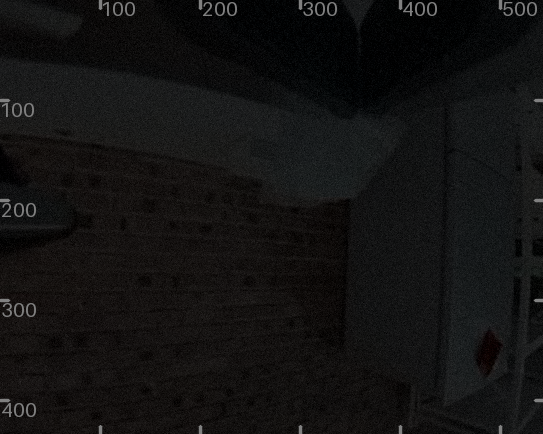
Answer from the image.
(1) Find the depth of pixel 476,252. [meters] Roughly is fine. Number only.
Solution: 0.91
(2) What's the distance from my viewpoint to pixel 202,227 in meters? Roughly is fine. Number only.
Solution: 1.14
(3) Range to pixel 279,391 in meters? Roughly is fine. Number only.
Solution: 1.20
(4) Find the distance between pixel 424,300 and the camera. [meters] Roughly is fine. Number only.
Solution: 0.93
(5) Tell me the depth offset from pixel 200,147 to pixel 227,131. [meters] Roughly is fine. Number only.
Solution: -0.14
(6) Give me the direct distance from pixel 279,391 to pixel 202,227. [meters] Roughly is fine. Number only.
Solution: 0.73
